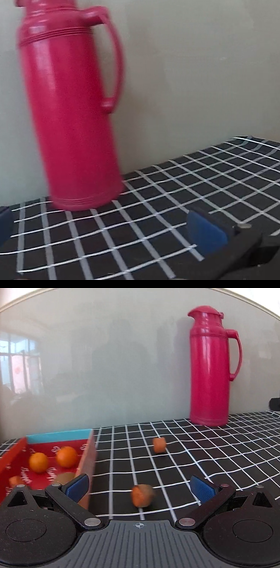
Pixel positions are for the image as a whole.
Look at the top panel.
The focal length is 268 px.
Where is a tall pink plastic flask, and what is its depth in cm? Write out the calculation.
Position in the image: (71, 103)
Endpoints: (27, 98), (122, 83)
Size in the image = sqrt((122 - 27)**2 + (98 - 83)**2) = 96 px
True size ~ 15.3 cm
Distance from the camera = focal length * true size / size in the image = 268 * 15.3 / 96 = 42.7 cm
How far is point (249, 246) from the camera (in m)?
0.070
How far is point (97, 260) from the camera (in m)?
0.290
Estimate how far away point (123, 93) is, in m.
0.532
